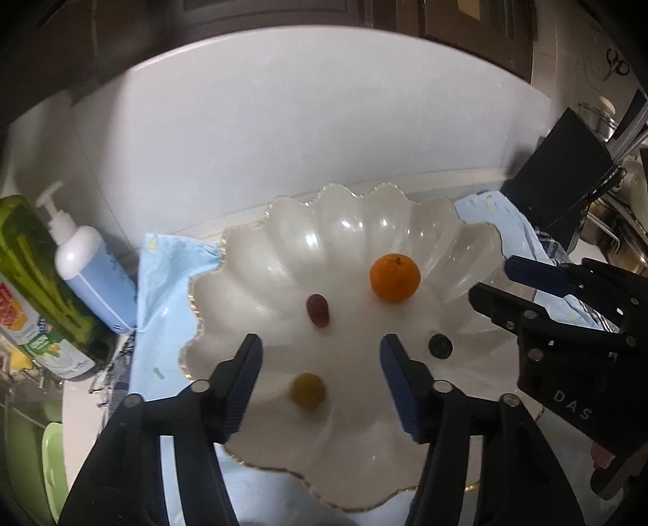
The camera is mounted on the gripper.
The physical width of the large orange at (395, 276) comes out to 46 millimeters.
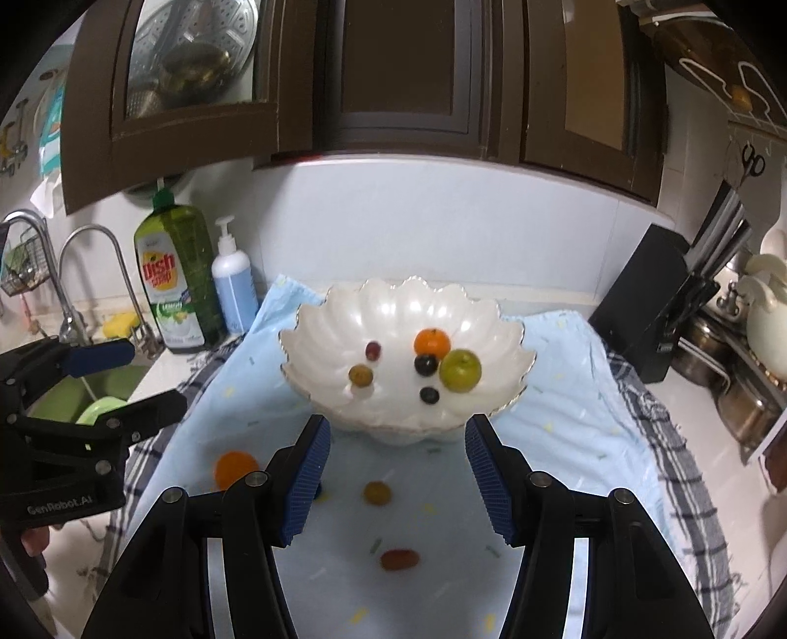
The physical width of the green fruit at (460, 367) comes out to 47 millimeters.
